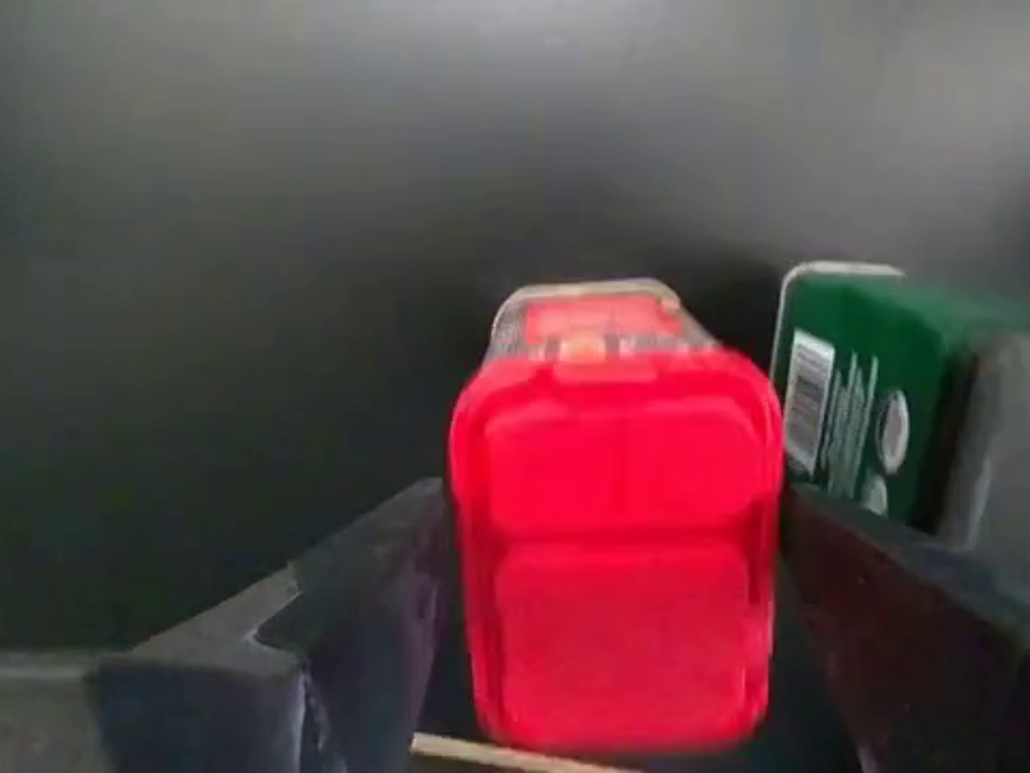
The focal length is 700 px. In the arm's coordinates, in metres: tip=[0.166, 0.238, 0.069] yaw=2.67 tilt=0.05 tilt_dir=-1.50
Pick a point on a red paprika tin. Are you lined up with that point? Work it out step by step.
Red paprika tin: pixel (614, 546)
Spot straight below the gripper: (622, 510)
Error right in the image: about -0.002 m
Error up in the image: about 0.004 m
Image right, in the arm's axes = (cos(yaw), sin(yaw)) = (cos(2.67), sin(2.67)) = (-0.891, 0.454)
Image up, in the arm's axes = (-sin(yaw), cos(yaw)) = (-0.454, -0.891)
Move = error right * image right + error up * image up = -0.002 * (-0.891, 0.454) + 0.004 * (-0.454, -0.891) = (0.000, -0.004) m
Target = tip + move = (0.166, 0.238) + (0.000, -0.004) = (0.166, 0.234) m
Distance to move = sqrt(0.000^2 + (-0.004)^2) = 0.004 m
Lined up (within 0.02 m)? 0.004 < 0.02, so yes
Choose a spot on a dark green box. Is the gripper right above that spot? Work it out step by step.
Dark green box: pixel (867, 409)
Spot straight below the gripper: (622, 510)
Error right in the image: about 0.046 m
Error up in the image: about 0.009 m
Image right, in the arm's axes = (cos(yaw), sin(yaw)) = (cos(2.67), sin(2.67)) = (-0.891, 0.454)
Image up, in the arm's axes = (-sin(yaw), cos(yaw)) = (-0.454, -0.891)
Move = error right * image right + error up * image up = 0.046 * (-0.891, 0.454) + 0.009 * (-0.454, -0.891) = (-0.045, 0.013) m
Target = tip + move = (0.166, 0.238) + (-0.045, 0.013) = (0.121, 0.251) m
Distance to move = sqrt((-0.045)^2 + 0.013^2) = 0.047 m
Lined up (within 0.02 m)? 0.047 >= 0.02, so no
